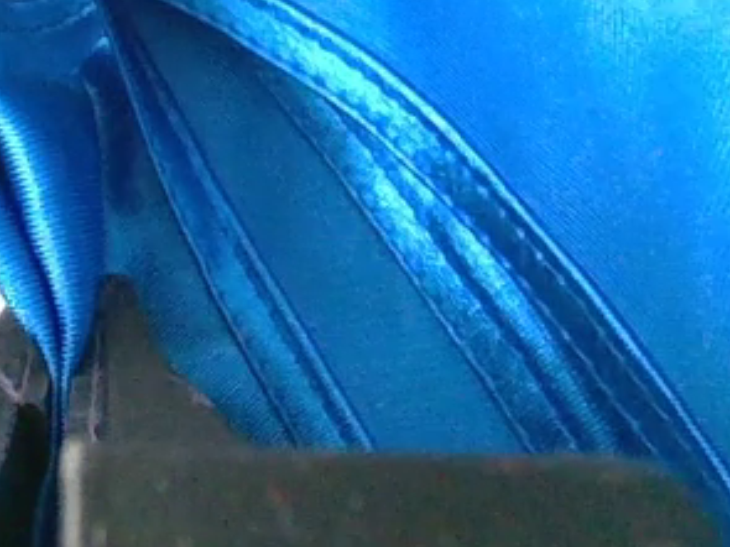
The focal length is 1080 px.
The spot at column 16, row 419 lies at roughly 8.7 cm from the camera.
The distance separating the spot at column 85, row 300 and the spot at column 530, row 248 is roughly 5.0 cm.
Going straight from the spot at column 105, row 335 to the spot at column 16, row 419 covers 2.5 cm.
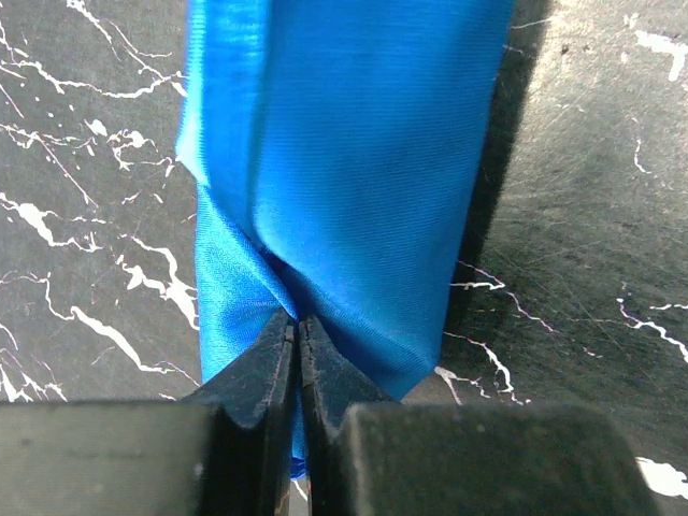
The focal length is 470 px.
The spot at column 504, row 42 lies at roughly 11.4 cm from the camera.
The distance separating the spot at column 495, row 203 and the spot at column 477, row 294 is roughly 2.5 cm.
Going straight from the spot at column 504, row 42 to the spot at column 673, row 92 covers 3.7 cm.
